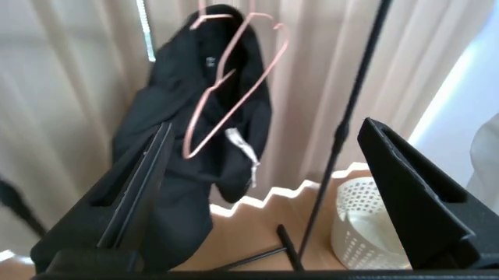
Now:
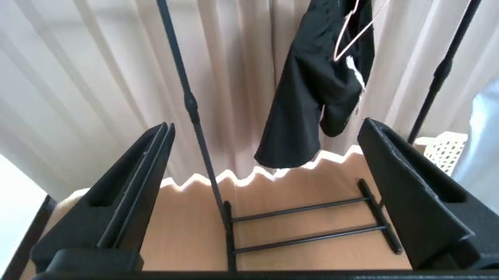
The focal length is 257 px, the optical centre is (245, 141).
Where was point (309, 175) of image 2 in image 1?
[226, 224]
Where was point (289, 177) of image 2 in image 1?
hidden
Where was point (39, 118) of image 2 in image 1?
out of view
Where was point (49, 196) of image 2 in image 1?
out of view
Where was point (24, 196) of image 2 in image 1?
out of view
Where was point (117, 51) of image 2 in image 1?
out of view
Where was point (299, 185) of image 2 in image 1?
[215, 238]
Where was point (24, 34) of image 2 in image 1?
out of view
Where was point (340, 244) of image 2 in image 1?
out of view
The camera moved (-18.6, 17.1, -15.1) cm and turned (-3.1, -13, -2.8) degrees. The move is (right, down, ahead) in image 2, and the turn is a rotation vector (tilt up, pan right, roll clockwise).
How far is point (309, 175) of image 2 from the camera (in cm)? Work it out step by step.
Match in image 1: (226, 224)
Lens distortion: small
Without the rotation = (226, 224) rotated by (3.1, 13, 2.8) degrees = (281, 210)
Disparity in y = 210 − 175 = 35 px
Pixels from centre = 210 − 141 = 69 px
Depth = (focal length × move down − pixels from centre × move ahead) ÷ disparity = (257 × 17.1 − 69 × (-15.1)) ÷ 35 = (4394.7 − (-1041.9)) ÷ 35 = 5436.6 ÷ 35 = 155.3 cm
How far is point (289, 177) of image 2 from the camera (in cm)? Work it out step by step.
Match in image 1: hidden, so can't triangulate
Depth ≈ 152.2 cm
